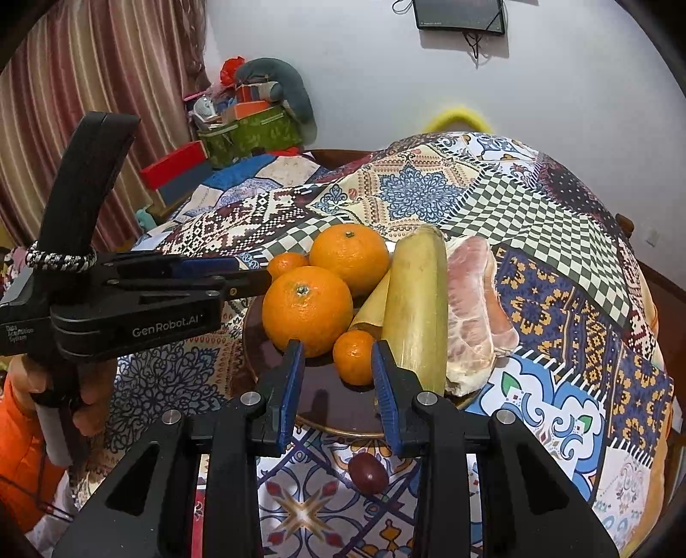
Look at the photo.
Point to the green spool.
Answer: I can't find the green spool in this picture.
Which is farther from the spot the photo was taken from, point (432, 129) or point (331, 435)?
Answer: Point (432, 129), it's more distant.
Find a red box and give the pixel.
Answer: (176, 165)
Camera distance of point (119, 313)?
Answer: Roughly 7.6 cm.
